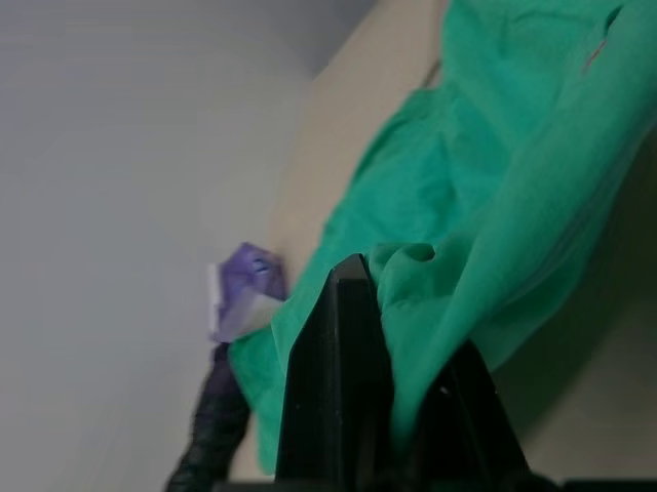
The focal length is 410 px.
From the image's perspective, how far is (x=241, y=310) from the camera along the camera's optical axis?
460mm

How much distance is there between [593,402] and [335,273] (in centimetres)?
13.2

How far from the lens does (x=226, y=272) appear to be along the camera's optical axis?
52.5 centimetres

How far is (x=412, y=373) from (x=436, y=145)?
0.217 m

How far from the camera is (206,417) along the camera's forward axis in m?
0.432

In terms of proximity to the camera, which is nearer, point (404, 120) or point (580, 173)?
point (580, 173)

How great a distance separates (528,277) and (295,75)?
0.862 metres

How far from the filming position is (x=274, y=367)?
41.3 centimetres

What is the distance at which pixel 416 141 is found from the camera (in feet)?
0.972

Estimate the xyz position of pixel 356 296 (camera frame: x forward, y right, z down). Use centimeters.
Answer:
(6.8, 0.5, 0.8)

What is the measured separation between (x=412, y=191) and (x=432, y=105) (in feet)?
0.314

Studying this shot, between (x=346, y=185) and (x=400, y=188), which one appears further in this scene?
(x=346, y=185)

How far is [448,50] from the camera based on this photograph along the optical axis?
25.3 cm

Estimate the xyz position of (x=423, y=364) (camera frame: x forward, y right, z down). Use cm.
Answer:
(5.8, 1.4, 1.7)

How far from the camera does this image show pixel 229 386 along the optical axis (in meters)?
0.434

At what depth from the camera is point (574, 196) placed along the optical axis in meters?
0.061

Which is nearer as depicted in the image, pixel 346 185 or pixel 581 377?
pixel 581 377

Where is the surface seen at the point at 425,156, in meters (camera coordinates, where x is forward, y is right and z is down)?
(0.256, 0.063, -0.059)

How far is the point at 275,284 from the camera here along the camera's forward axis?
487 mm

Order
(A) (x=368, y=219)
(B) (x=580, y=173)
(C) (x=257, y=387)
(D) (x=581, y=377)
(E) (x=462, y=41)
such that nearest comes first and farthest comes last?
(B) (x=580, y=173)
(D) (x=581, y=377)
(E) (x=462, y=41)
(A) (x=368, y=219)
(C) (x=257, y=387)

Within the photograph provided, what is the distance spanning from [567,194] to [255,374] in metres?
0.401

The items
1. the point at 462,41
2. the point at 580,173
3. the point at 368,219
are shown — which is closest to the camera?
the point at 580,173

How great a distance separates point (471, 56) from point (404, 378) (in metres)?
0.227
